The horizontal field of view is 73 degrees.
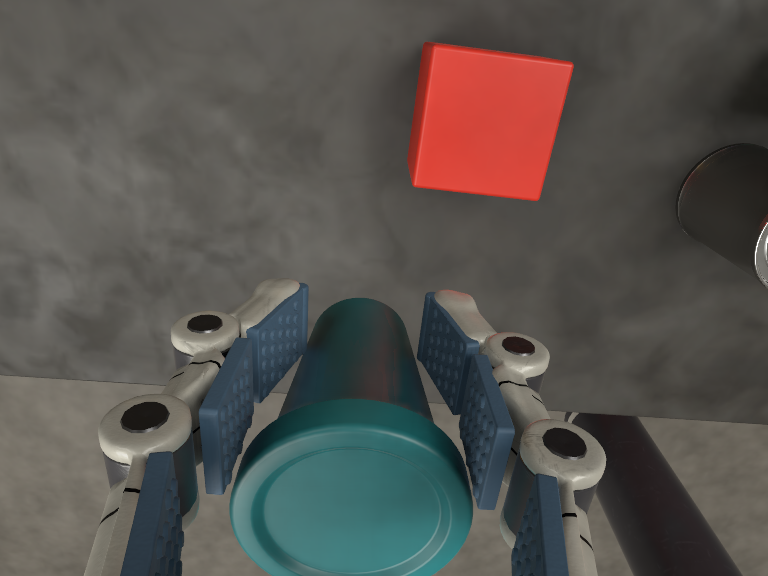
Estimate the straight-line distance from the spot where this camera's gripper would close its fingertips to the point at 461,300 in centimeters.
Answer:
2.9

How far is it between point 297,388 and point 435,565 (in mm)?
52

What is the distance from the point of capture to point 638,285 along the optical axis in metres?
0.316

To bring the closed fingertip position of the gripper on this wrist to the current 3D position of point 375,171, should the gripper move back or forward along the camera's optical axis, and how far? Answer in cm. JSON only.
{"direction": "forward", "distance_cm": 14.5}

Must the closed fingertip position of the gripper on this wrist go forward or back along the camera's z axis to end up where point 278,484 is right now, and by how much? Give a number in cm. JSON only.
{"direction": "back", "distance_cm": 3.1}

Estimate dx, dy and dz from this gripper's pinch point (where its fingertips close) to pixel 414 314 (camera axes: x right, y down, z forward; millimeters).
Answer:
(25, 1, 185)

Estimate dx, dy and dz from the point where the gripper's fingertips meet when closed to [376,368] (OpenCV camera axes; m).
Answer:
(0.004, 0.004, -0.011)

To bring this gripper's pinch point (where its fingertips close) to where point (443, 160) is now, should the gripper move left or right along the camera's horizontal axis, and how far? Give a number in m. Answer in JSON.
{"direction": "right", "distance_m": 0.032}

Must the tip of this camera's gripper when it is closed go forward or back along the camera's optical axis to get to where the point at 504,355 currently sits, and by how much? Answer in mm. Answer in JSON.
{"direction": "back", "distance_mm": 20}

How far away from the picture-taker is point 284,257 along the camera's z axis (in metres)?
0.306

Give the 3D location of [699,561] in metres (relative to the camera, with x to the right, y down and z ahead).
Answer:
(0.367, 0.318, 0.604)

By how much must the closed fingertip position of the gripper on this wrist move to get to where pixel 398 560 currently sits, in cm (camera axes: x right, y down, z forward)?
(0.9, 4.7, -2.0)

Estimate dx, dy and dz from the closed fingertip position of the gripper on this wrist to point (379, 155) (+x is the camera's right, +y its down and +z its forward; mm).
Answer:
(3, -87, 141)

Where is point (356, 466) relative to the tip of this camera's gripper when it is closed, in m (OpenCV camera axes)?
(0.000, 0.021, -0.033)

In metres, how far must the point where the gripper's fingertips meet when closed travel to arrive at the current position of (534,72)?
0.147

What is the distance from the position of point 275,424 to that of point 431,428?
1.28 inches

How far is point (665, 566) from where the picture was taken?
2.026 ft

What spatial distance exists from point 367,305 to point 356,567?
0.074 m

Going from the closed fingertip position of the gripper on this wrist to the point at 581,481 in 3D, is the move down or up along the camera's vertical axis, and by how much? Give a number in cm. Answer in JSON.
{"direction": "down", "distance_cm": 1.7}

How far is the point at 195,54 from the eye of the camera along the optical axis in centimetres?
25.7
